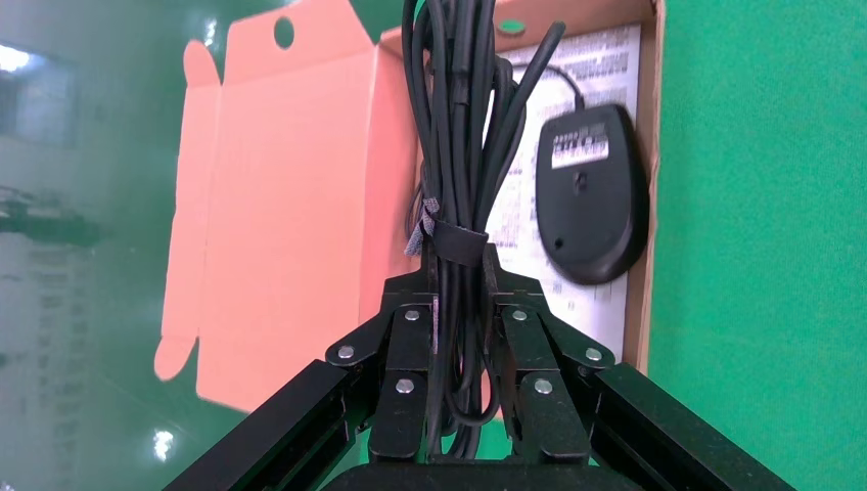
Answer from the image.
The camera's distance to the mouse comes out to 22.6 cm.
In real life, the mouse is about 9.2 cm long.
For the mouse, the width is 5.7 cm.
